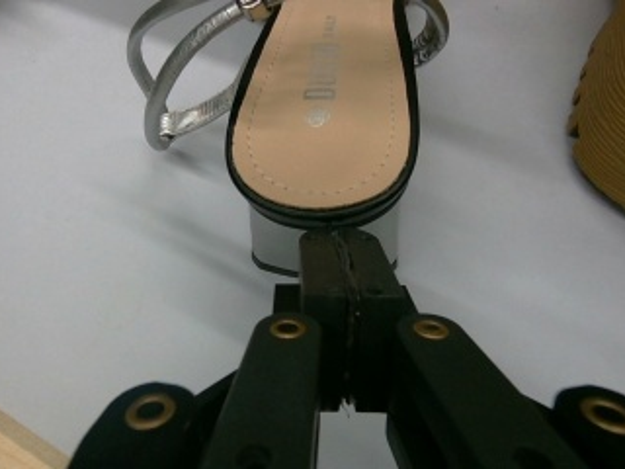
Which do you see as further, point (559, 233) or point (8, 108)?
point (8, 108)

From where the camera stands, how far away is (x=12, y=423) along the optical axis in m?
0.128

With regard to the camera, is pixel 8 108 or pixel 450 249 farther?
pixel 8 108

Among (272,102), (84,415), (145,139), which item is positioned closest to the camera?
(272,102)

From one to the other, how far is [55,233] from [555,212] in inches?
7.49

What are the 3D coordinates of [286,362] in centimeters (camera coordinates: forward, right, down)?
(6.2, -0.4, 1.9)

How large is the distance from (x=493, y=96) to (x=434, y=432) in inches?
6.76

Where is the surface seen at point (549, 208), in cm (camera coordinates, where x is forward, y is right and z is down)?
(16.4, 9.0, -1.0)

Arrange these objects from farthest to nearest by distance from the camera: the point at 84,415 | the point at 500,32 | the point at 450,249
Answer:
the point at 500,32 → the point at 450,249 → the point at 84,415

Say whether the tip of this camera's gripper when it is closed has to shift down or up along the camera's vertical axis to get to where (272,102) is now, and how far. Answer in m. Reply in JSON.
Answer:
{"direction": "up", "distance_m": 0.040}

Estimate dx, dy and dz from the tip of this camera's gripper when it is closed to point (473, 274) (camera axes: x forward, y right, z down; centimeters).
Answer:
(3.9, 5.2, 0.8)

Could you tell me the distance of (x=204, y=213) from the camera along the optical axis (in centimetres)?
16.3

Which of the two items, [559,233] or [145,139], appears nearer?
[559,233]

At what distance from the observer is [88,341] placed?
0.458 feet

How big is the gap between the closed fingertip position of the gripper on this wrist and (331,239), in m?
0.020

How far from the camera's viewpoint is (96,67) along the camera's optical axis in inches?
7.87

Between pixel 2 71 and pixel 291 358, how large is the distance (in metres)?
0.223

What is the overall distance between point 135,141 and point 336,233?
0.123 metres

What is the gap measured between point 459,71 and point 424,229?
0.285 ft

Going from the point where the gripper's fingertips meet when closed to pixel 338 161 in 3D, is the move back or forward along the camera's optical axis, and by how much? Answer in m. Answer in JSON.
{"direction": "back", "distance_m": 0.018}

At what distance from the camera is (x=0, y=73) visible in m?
0.198

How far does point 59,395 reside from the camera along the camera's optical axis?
0.132 metres

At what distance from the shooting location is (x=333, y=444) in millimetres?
126

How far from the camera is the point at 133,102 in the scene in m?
0.189

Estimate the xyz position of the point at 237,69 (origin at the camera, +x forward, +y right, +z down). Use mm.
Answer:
(199, -36, -78)

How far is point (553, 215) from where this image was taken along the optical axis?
16.2 centimetres

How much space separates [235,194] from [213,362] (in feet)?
0.212
